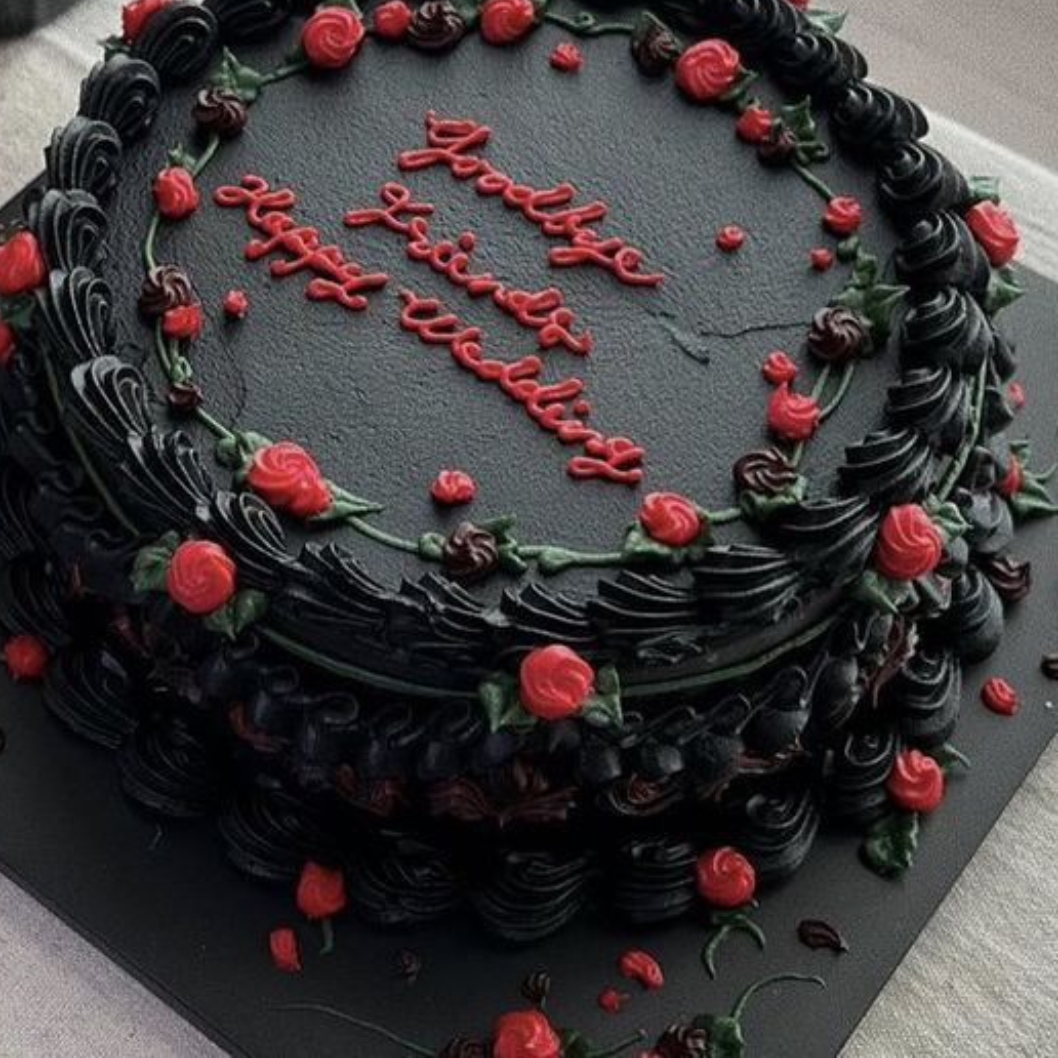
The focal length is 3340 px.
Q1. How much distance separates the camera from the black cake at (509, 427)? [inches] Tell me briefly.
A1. Seen from the camera, the black cake at (509, 427) lies at a depth of 23.3 in.

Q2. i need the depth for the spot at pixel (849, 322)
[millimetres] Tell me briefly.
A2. The estimated depth of the spot at pixel (849, 322) from the camera is 600 mm.

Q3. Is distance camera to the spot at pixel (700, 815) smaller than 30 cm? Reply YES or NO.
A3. NO

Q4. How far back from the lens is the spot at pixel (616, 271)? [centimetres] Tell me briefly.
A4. The spot at pixel (616, 271) has a depth from the camera of 61.6 cm.

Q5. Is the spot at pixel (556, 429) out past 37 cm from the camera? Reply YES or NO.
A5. YES

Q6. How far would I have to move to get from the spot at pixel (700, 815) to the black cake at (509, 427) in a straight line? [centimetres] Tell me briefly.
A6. Between the spot at pixel (700, 815) and the black cake at (509, 427), the distance is 7.8 cm.

